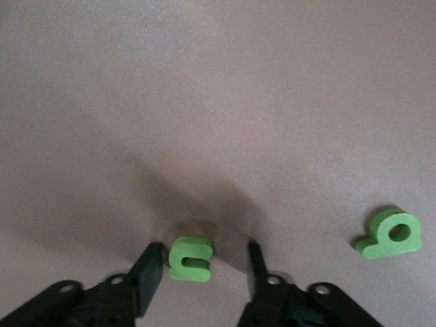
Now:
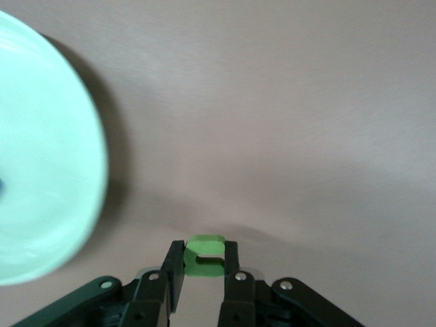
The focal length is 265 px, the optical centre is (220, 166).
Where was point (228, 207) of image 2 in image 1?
[63, 104]
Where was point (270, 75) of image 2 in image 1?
out of view
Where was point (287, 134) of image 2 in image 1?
[178, 28]
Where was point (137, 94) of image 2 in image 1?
out of view
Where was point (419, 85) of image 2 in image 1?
[375, 32]
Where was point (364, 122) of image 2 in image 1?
[287, 55]
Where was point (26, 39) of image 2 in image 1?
out of view
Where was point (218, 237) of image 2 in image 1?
moved
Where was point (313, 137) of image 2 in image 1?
[212, 47]
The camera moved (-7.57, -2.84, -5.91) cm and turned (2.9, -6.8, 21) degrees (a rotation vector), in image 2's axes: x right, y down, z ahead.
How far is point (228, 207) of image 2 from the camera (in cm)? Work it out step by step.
Match in image 1: (63, 104)
Lens distortion: small
Without the rotation = (63, 104) rotated by (-2.9, 6.8, -21) degrees = (95, 172)
Disparity in x = 95 − 228 = -133 px
Pixels from centre = 95 − 220 = -125 px
Depth = (focal length × move right − pixels from centre × move ahead) ÷ disparity = (265 × (-7.57) − (-125) × (-5.91)) ÷ (-133) = (-2006.05 − 738.75) ÷ (-133) = -2744.8 ÷ (-133) = 20.6 cm
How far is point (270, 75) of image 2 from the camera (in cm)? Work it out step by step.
Match in image 1: out of view, so can't triangulate
Depth ≈ 18.7 cm
